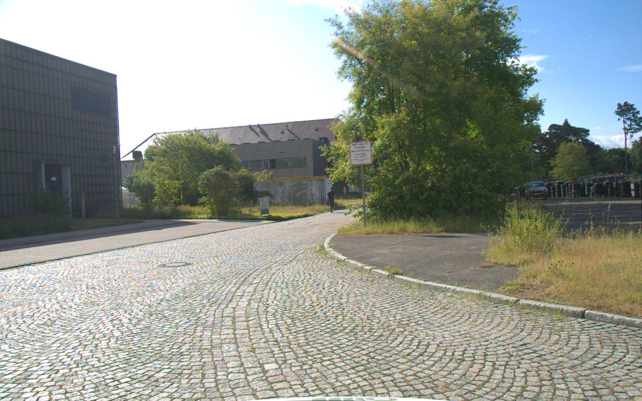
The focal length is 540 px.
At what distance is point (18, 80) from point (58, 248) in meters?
18.8

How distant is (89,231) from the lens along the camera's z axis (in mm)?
25238

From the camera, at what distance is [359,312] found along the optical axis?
6.84m

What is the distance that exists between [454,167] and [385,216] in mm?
3740

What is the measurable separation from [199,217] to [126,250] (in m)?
17.1

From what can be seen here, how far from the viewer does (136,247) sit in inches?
691

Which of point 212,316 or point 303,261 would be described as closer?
point 212,316

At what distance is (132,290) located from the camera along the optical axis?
928cm

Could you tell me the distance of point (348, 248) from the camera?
1338cm

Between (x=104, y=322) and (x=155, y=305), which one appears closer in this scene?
(x=104, y=322)

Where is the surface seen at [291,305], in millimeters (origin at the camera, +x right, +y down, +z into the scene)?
(-482, 1433, 7486)

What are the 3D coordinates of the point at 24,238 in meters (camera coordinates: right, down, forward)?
(-12.75, 1.64, 22.82)

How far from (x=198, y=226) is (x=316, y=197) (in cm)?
2036

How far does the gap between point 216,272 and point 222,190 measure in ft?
76.8

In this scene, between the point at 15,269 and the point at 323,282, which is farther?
the point at 15,269

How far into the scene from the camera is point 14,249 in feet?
58.7

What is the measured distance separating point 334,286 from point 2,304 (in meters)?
5.20

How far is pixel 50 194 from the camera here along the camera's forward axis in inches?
1195

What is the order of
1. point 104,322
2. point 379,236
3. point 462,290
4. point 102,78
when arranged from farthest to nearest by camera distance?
point 102,78
point 379,236
point 462,290
point 104,322

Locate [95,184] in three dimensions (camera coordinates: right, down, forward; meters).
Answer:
(-16.24, -0.84, 37.96)

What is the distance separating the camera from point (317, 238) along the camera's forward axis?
58.0ft

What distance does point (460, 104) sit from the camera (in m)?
19.7

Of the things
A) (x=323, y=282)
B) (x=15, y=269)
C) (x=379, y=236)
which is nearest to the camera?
(x=323, y=282)
